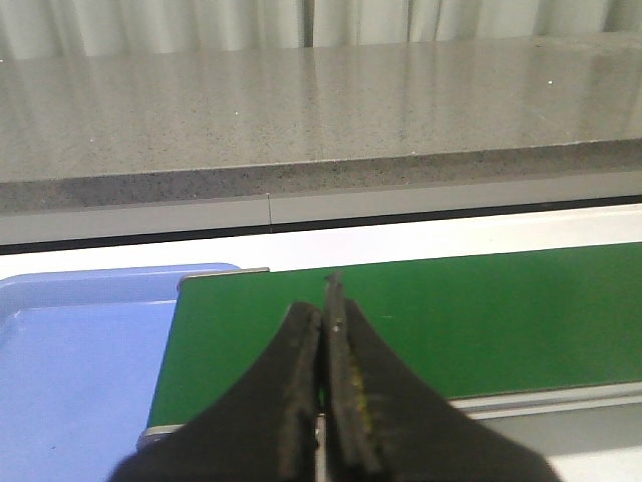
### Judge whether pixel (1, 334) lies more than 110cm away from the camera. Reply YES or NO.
NO

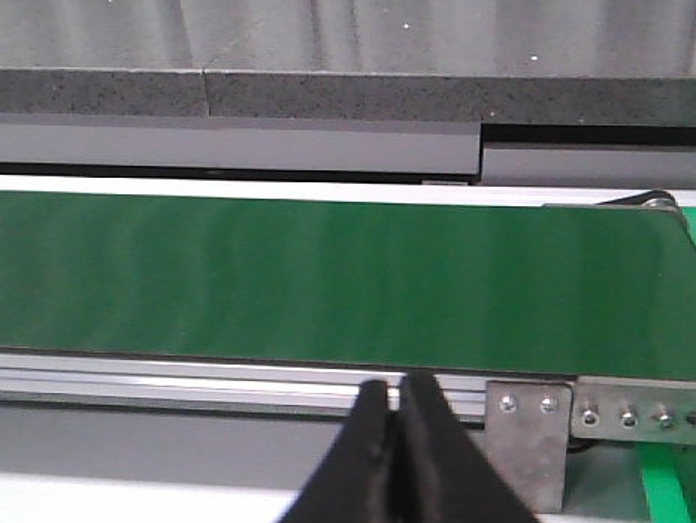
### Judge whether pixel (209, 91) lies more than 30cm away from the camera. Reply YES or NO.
YES

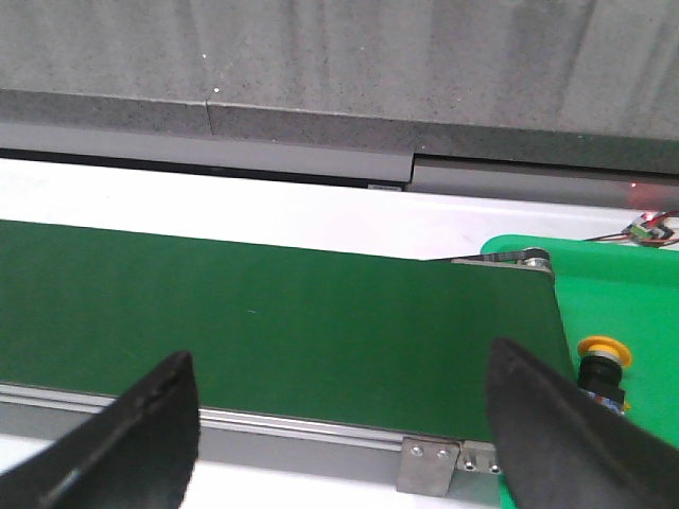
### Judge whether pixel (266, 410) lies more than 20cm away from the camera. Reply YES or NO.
YES

